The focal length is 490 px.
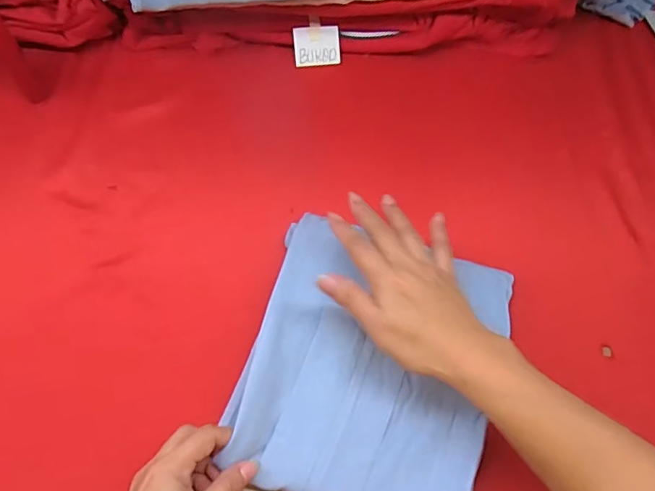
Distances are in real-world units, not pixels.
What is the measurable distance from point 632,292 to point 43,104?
0.66m

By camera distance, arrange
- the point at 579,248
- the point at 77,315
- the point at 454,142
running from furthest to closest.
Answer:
1. the point at 454,142
2. the point at 579,248
3. the point at 77,315

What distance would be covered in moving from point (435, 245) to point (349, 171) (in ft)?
0.67

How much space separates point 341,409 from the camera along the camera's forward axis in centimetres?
38.0

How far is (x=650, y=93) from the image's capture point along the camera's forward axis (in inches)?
23.28

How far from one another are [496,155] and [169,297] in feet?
1.27

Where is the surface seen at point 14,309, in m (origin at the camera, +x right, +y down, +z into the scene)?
(-0.275, 0.058, 0.441)

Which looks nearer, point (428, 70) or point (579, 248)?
point (579, 248)

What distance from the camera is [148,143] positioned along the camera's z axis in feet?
1.80

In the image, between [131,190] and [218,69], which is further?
[218,69]

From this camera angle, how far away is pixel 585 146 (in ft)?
1.84

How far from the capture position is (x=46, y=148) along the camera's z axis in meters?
0.55

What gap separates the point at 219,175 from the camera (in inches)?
21.66

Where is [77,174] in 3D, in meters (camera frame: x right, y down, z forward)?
(-0.259, -0.073, 0.526)

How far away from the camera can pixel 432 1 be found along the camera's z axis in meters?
0.56

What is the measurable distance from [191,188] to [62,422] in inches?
10.05

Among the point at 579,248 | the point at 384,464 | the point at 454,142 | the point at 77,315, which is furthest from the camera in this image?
the point at 454,142

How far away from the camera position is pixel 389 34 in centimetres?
60.8

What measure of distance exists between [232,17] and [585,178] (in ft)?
1.45

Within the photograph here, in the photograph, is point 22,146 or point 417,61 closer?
point 22,146

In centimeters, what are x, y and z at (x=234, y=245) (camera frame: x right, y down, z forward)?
(-9.6, 0.1, 52.2)

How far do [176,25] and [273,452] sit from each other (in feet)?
1.62

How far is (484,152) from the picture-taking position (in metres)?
0.57
